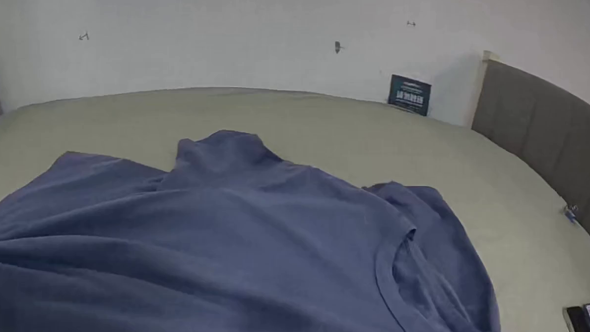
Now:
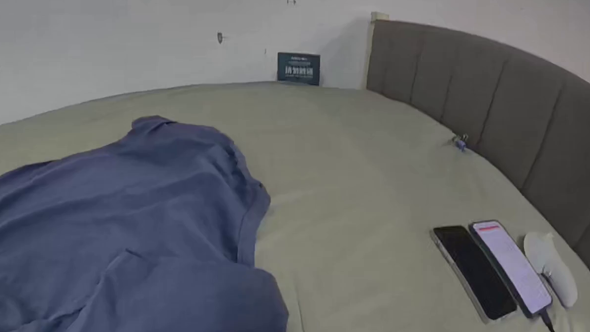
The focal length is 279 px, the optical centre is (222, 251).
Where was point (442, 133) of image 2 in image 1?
[554, 198]
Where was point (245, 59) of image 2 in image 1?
[358, 75]
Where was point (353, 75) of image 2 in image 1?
[459, 110]
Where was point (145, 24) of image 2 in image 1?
[259, 17]
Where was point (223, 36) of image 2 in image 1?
[341, 47]
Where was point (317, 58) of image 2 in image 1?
[428, 87]
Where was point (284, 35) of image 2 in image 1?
[398, 57]
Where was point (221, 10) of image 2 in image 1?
[340, 18]
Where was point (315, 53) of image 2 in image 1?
[427, 82]
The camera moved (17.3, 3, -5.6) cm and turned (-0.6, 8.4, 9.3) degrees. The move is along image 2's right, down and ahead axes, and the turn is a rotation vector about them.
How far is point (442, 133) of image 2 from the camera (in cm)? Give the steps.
Same point in image 1: (554, 198)
Lens distortion: too large to triangulate
Depth ≈ 48.2 cm
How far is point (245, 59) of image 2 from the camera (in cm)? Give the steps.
Same point in image 1: (358, 75)
Lens distortion: too large to triangulate
Depth ≈ 91.5 cm
